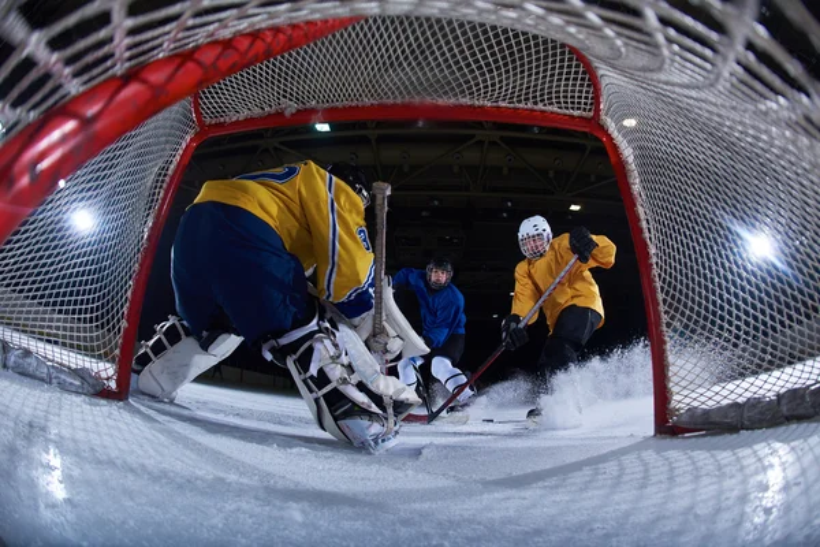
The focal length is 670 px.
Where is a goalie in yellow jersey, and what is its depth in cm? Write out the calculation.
Position in the image: (274, 293)
Endpoints: (224, 181), (369, 449)
Size in pixels = sqrt((369 - 224)**2 + (449 - 181)**2) = 305 px
Physical size ~ 115.0 cm
Distance from the camera = focal length * physical size / size in pixels = 670 * 115.0 / 305 = 252.6 cm
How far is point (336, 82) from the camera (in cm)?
322.5
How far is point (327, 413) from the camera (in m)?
2.465
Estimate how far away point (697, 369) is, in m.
2.789
